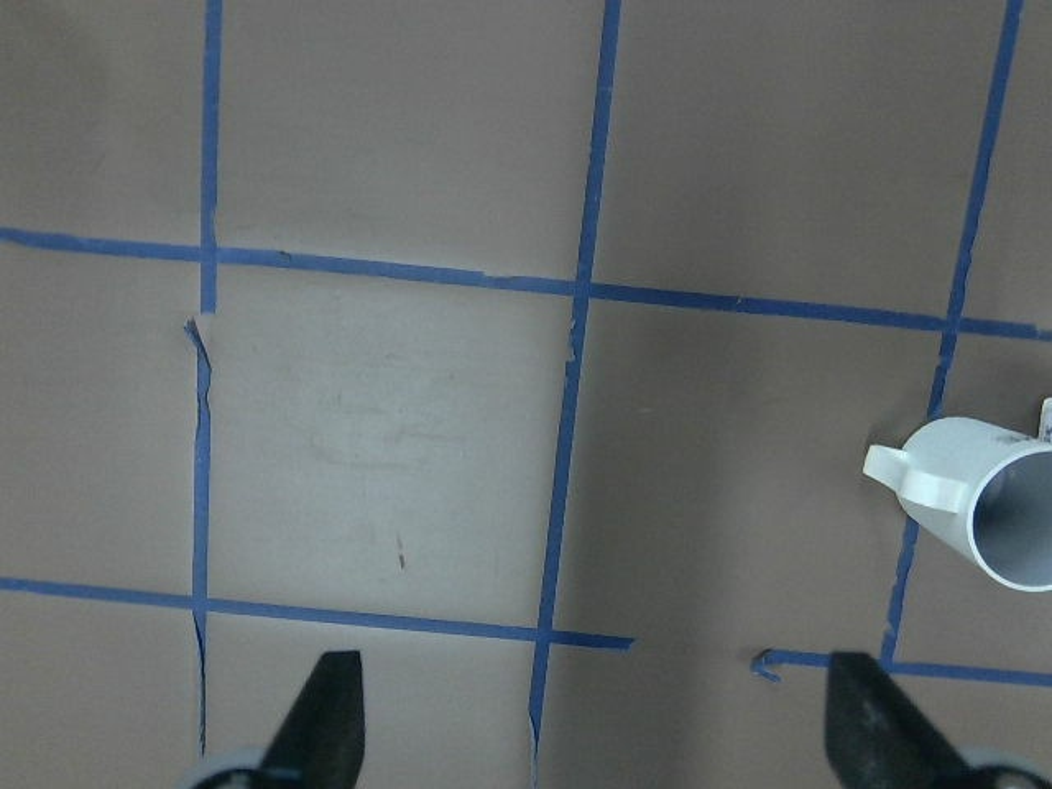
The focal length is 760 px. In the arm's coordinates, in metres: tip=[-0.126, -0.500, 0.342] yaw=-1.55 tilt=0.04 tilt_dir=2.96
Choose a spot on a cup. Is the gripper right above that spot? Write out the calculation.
Cup: at (970, 477)
Going straight down, the gripper lands at: (553, 411)
Offset right in the image: about 0.233 m
Offset up in the image: about -0.028 m
Image right, in the arm's axes = (cos(yaw), sin(yaw)) = (cos(-1.55), sin(-1.55)) = (0.021, -1.000)
Image up, in the arm's axes = (-sin(yaw), cos(yaw)) = (1.000, 0.021)
Move = offset right * image right + offset up * image up = 0.233 * (0.021, -1.000) + (-0.028) * (1.000, 0.021) = (-0.023, -0.234) m
Goal = tip + move = (-0.126, -0.500) + (-0.023, -0.234) = (-0.149, -0.734) m
Distance to move = sqrt((-0.023)^2 + (-0.234)^2) = 0.235 m
Lined up (within 0.02 m)? 0.235 >= 0.02, so no
